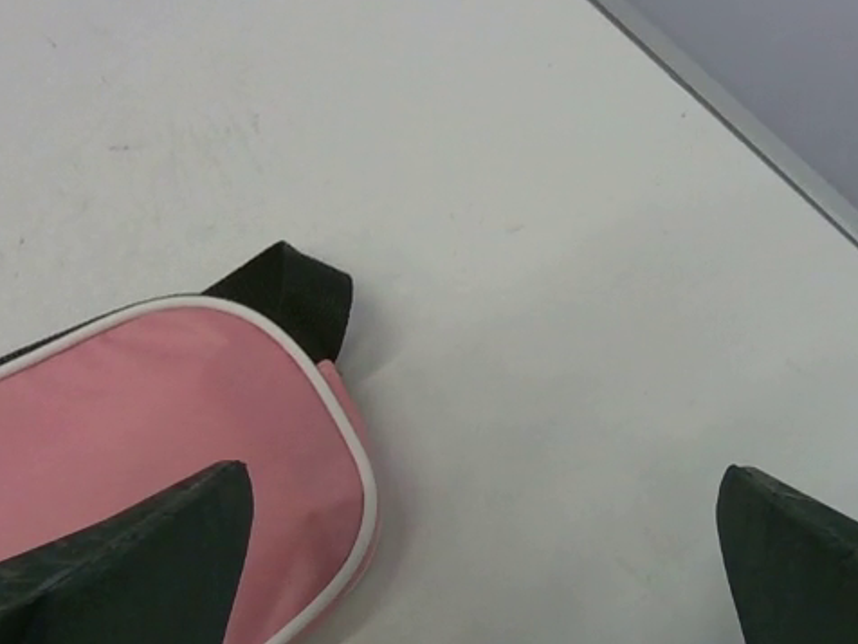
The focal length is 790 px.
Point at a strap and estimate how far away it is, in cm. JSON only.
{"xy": [289, 287], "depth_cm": 22.4}
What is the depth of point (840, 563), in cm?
9.8
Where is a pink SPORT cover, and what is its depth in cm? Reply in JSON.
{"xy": [177, 386], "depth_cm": 22.4}
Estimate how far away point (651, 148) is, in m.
0.28
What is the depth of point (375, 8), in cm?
30.8
